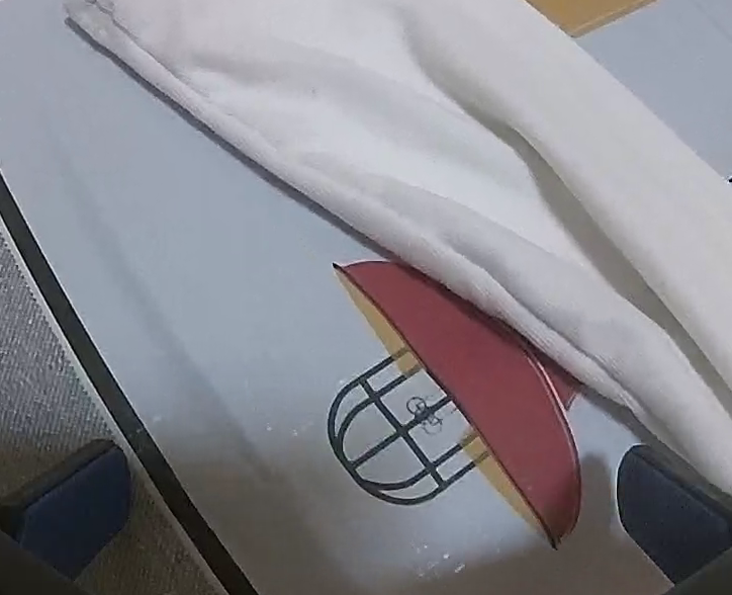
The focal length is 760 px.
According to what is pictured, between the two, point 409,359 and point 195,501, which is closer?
point 195,501

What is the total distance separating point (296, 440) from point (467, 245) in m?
0.064

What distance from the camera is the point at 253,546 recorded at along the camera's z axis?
0.147 m

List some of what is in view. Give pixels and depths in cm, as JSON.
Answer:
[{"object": "lamp-print sheet", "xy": [237, 241], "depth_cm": 17.5}]

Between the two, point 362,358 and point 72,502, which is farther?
point 362,358

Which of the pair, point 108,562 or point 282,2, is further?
point 282,2

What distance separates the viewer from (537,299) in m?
0.179

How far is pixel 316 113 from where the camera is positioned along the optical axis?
19.3cm

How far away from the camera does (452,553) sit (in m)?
0.152

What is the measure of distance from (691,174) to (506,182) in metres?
0.061

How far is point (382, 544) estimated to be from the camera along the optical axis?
0.151 metres

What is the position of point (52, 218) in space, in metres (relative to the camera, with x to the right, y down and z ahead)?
(-0.076, -0.019, 0.170)

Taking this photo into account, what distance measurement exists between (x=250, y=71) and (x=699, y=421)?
14.8 centimetres

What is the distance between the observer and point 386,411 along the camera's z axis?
0.536 ft

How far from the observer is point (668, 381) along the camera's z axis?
0.575ft

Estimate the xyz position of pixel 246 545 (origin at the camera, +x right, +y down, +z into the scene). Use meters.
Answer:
(-0.025, 0.051, 0.147)

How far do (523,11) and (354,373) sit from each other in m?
0.132

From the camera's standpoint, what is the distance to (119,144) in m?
0.181
